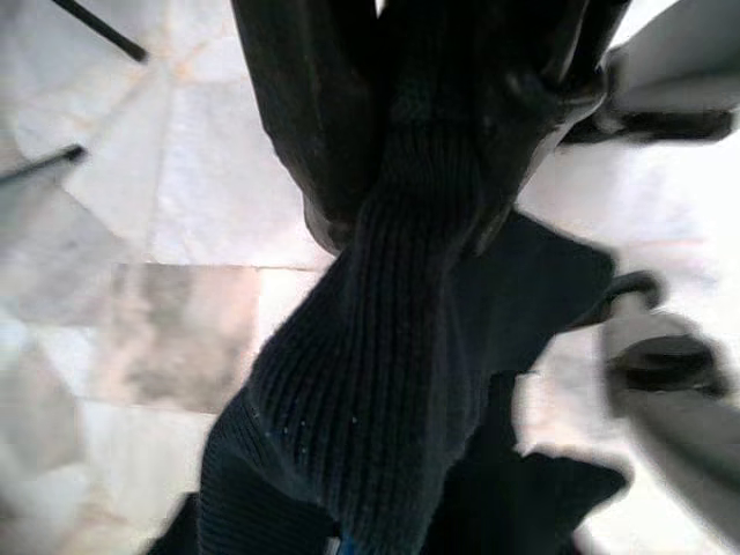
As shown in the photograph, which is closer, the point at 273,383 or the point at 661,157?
the point at 273,383

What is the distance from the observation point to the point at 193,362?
2.928 ft

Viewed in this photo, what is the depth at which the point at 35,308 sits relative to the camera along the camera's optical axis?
94.2 centimetres

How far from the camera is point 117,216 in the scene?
859 millimetres

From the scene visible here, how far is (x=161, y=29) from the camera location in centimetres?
77.3

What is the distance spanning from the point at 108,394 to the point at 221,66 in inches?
26.97

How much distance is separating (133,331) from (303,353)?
0.962 m

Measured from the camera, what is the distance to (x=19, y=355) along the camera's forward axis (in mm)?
978

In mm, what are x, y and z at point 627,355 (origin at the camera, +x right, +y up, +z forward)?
(230, -64, 414)

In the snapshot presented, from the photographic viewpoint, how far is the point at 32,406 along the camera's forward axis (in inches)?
39.49

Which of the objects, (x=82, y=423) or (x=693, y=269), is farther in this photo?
(x=82, y=423)

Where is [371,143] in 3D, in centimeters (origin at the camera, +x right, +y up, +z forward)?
(0.0, 1.9, 6.3)

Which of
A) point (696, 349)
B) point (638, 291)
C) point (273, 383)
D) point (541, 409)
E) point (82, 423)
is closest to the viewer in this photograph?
point (273, 383)

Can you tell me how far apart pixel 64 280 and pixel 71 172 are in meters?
0.213

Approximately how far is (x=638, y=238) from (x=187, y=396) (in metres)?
0.838

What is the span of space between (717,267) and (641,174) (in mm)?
172

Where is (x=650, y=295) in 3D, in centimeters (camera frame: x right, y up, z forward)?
(38.5, -1.5, 63.5)

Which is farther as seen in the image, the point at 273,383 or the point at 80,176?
the point at 80,176

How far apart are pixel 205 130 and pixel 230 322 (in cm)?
34.1

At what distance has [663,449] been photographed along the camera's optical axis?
31.6 cm

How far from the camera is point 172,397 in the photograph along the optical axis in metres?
0.920

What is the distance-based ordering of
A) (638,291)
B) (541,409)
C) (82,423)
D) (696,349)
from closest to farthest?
(696,349) < (638,291) < (541,409) < (82,423)

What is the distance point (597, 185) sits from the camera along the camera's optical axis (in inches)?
26.11
